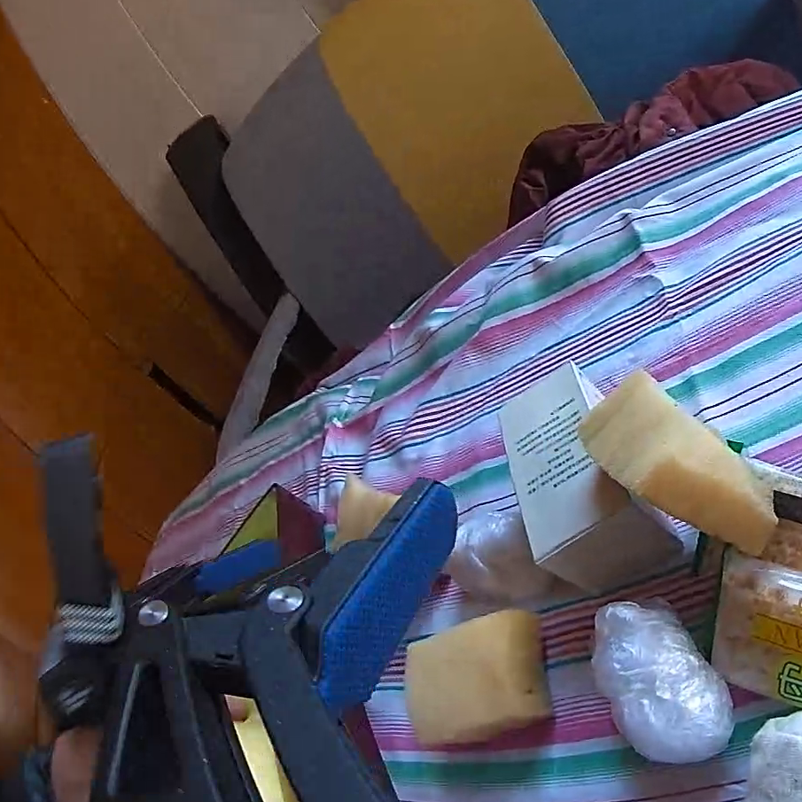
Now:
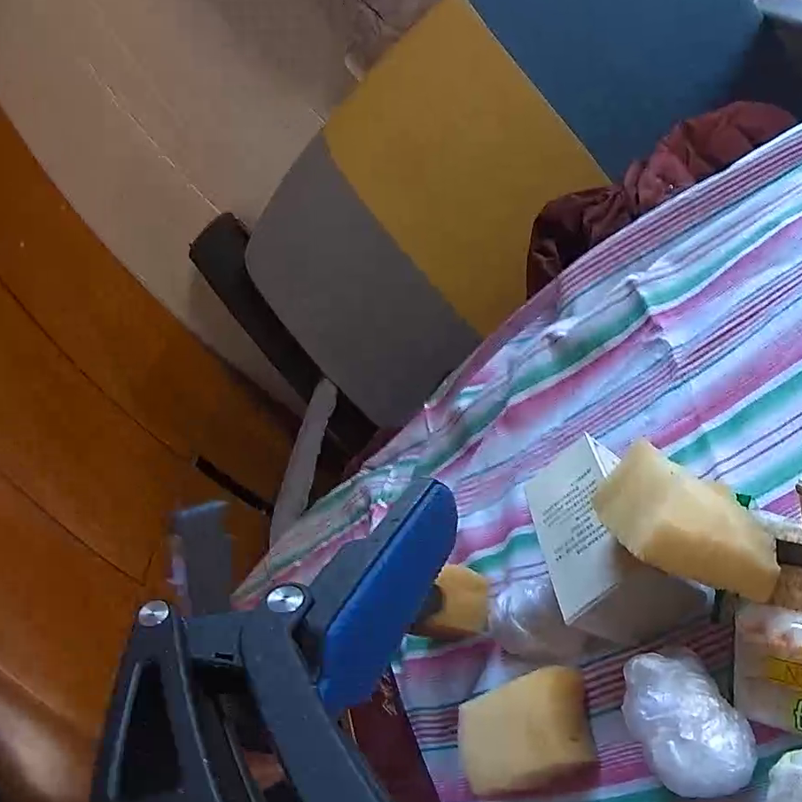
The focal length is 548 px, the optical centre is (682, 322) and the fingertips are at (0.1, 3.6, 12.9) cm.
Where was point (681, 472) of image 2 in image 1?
[678, 409]
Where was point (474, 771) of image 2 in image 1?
[421, 718]
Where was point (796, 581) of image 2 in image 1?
[788, 537]
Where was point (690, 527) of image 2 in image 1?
[691, 465]
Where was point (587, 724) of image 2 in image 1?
[543, 675]
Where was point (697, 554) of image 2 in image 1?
[696, 495]
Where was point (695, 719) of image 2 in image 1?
[673, 677]
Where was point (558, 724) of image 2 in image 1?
[515, 673]
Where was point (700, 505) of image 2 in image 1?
[699, 444]
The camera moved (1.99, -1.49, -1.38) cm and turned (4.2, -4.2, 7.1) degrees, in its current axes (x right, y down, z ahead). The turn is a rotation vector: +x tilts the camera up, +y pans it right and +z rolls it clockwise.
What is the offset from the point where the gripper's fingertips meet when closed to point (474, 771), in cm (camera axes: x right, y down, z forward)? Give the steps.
In image 1: (421, 718)
Lens distortion: too large to triangulate
Estimated depth ≈ 18.8 cm
Right of the camera ≈ -10.4 cm
Down from the camera ≈ 22.3 cm
From the fingertips = (right, down, depth) − fingertips = (-10.4, 22.3, 18.8) − (0.1, 3.6, 12.9) = (-10.5, 18.7, 5.9) cm
Between the fingers? no
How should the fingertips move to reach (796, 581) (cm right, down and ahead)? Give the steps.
In image 1: (788, 537)
Lens distortion: noticeable, but triangulation still works here
Corrected for the turn = (788, 537) rotated by (-4.2, 4.2, -7.1) degrees = (864, 571)
Shift in x = 864 − 796 = 68 px
Pixels from centre = 864 − 682 = 182 px
Depth = (focal length × move right − pixels from centre × move ahead) / shift = (548 × 1.99 − 182 × (-1.38)) / 68 = (1090.52 − (-251.16)) / 68 = 1341.68 / 68 = 19.7 cm
Right of the camera ≈ 4.5 cm
Down from the camera ≈ 10.3 cm
From the fingertips = (right, down, depth) − fingertips = (4.5, 10.3, 19.7) − (0.1, 3.6, 12.9) = (4.4, 6.7, 6.8) cm
Between the fingers? no
